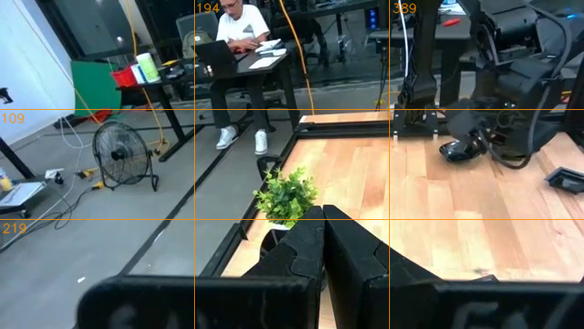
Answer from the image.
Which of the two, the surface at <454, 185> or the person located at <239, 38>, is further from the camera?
the person located at <239, 38>
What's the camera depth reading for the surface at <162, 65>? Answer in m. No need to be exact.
roughly 2.4 meters
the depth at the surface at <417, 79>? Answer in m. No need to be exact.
roughly 0.7 meters
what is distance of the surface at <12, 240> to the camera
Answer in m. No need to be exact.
roughly 2.0 meters
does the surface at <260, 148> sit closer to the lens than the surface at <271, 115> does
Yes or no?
yes
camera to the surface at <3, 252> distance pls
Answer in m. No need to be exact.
roughly 1.9 meters
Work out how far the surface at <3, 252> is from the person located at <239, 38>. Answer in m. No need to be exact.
roughly 2.2 meters
